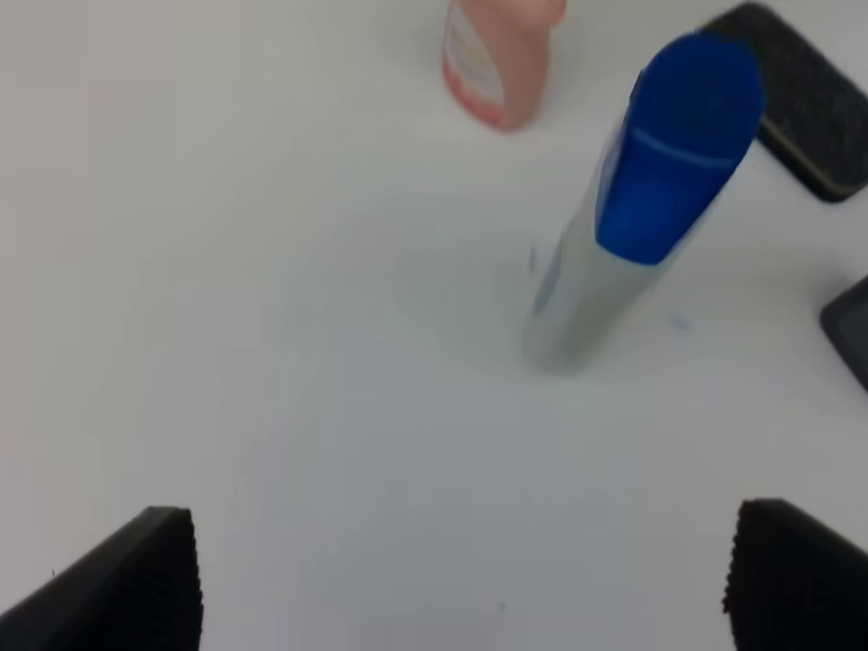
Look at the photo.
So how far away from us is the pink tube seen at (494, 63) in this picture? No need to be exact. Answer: about 352 mm
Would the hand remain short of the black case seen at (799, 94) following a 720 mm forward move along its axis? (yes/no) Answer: no
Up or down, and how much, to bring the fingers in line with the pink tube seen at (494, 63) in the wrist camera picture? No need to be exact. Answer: up: 43 mm
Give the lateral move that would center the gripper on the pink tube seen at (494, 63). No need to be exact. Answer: right: 21 mm
